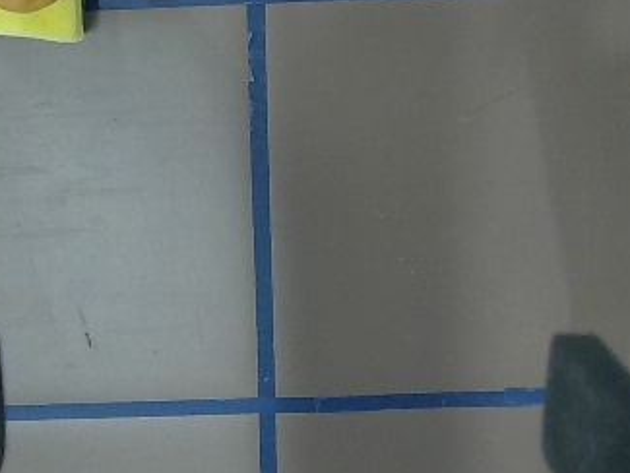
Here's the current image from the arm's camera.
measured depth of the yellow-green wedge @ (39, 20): 16.8 in
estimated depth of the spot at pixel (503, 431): 21.1 in
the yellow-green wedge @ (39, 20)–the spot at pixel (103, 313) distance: 6.6 in
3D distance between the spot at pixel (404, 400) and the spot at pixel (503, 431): 2.3 in
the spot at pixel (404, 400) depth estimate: 20.8 in
